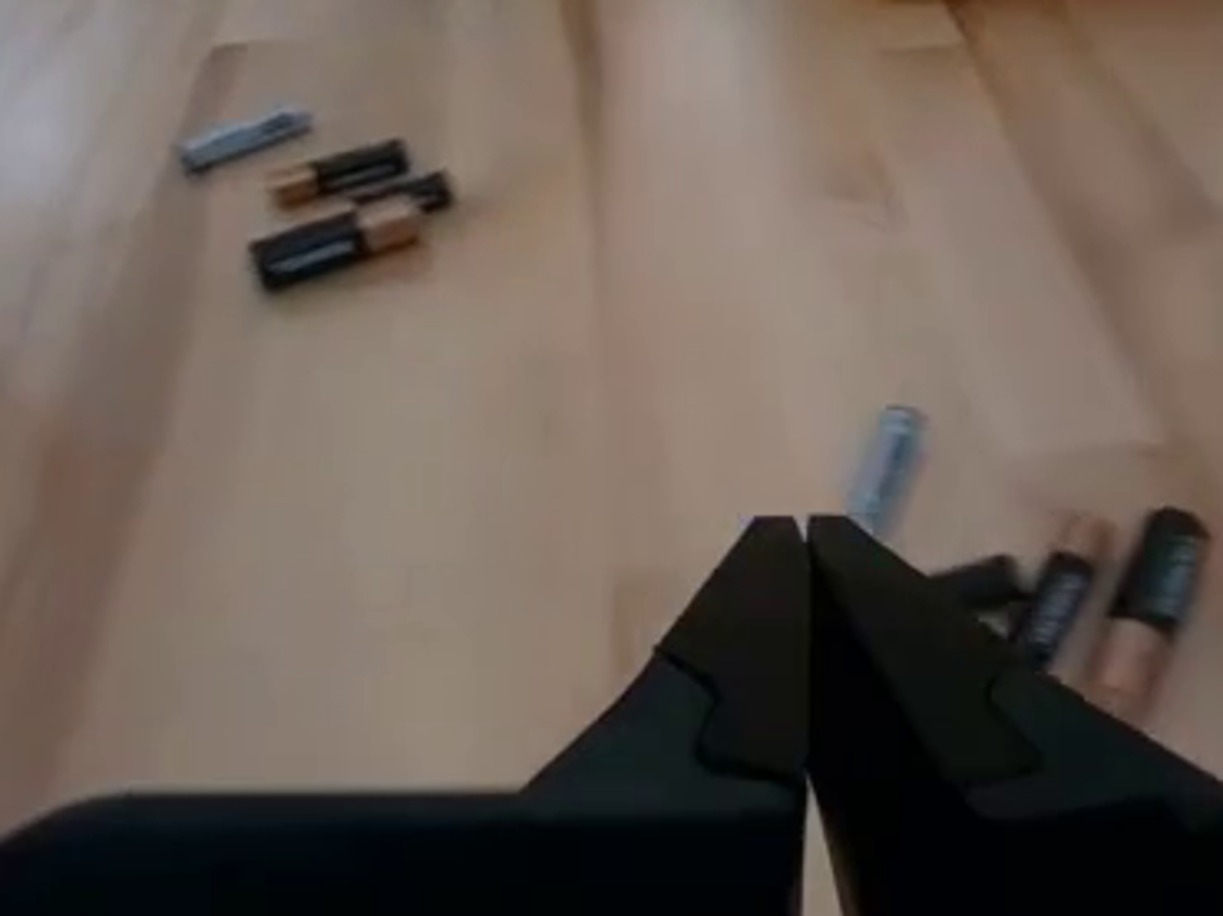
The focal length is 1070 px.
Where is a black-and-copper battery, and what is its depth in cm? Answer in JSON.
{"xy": [332, 243], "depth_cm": 30.2}
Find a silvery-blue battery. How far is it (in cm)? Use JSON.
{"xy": [897, 441], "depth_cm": 24.9}
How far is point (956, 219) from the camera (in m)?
0.315
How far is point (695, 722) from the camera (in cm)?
6.5
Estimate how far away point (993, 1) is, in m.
0.404
